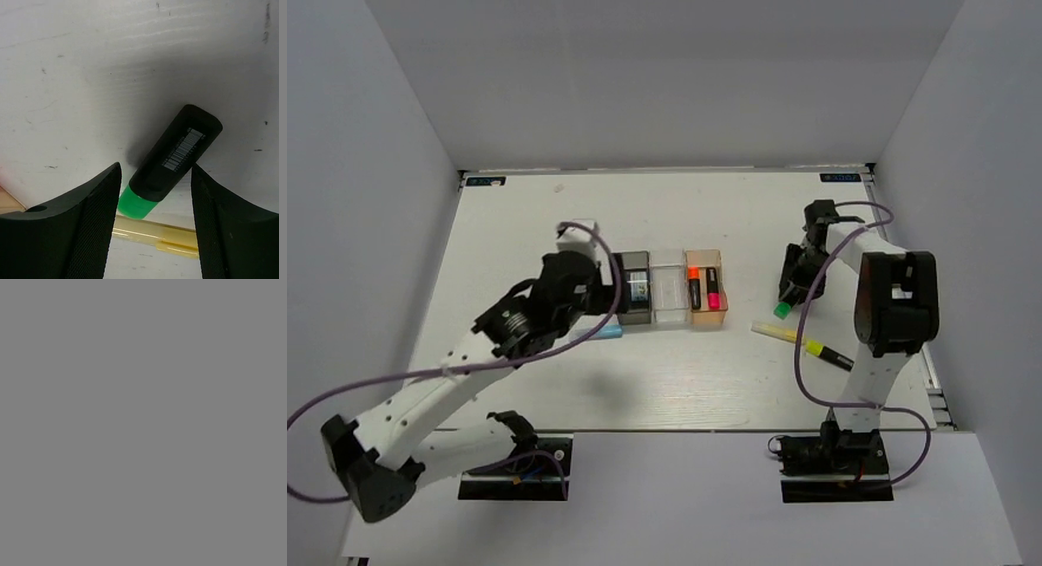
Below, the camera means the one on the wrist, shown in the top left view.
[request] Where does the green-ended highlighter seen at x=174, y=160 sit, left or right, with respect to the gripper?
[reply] Right.
